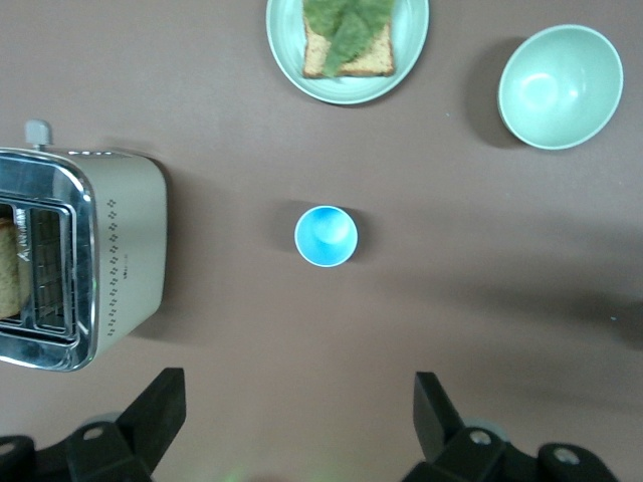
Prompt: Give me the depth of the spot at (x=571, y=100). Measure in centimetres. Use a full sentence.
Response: From the lens, the spot at (x=571, y=100) is about 48.3 centimeters away.

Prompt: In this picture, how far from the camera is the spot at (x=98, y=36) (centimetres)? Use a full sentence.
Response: The scene depth at the spot at (x=98, y=36) is 53.0 centimeters.

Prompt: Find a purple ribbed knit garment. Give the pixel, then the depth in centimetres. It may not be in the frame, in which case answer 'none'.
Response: none

